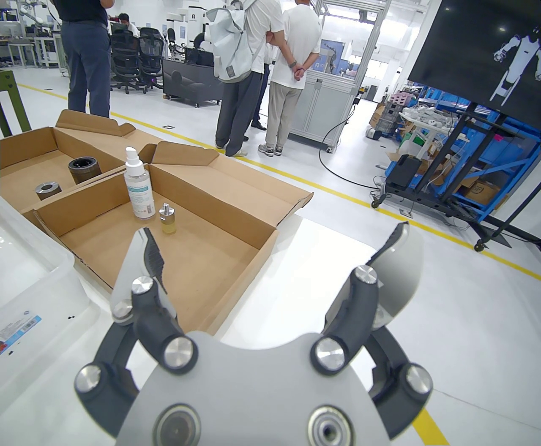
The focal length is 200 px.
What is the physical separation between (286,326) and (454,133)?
76.74 inches

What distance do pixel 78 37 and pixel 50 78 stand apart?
3.665m

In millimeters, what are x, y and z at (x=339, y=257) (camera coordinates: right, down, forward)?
(154, 90, 411)

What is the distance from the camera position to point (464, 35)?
1.089 m

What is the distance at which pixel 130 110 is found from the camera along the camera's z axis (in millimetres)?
2735

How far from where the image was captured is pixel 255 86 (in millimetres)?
1647

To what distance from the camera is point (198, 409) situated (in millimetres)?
46

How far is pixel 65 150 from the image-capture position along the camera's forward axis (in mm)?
507

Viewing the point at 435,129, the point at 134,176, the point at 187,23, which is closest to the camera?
the point at 134,176

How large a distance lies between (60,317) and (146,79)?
4.681 metres

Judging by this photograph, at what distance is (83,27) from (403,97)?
4190 millimetres

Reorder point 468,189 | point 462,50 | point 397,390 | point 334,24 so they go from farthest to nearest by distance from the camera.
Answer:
point 334,24
point 468,189
point 462,50
point 397,390

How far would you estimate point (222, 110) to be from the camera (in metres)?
1.867

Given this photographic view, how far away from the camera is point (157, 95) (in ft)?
11.579

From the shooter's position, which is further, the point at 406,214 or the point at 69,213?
the point at 406,214

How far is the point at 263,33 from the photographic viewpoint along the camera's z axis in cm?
137.6

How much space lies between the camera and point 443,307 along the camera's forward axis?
1.006 m

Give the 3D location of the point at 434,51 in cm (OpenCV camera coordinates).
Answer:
(113.7, -107.5, 120.8)

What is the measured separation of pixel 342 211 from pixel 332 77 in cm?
149.2

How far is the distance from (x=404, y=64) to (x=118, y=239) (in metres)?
6.169

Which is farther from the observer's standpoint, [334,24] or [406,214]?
[334,24]

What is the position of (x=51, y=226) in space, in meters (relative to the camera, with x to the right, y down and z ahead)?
(-0.349, 0.021, 0.314)

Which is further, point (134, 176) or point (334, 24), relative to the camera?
point (334, 24)
